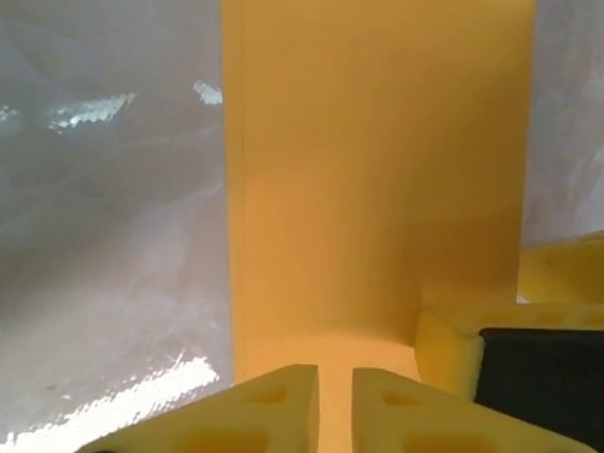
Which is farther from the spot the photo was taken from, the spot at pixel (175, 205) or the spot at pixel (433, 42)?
Of the two, the spot at pixel (175, 205) and the spot at pixel (433, 42), the farther is the spot at pixel (433, 42).
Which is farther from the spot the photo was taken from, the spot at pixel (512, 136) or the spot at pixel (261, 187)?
Of the two, the spot at pixel (512, 136) and the spot at pixel (261, 187), the farther is the spot at pixel (512, 136).
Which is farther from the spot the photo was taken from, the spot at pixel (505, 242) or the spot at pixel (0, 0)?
Of the two, the spot at pixel (505, 242) and the spot at pixel (0, 0), the farther is the spot at pixel (505, 242).
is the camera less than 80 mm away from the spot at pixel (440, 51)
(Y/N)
N
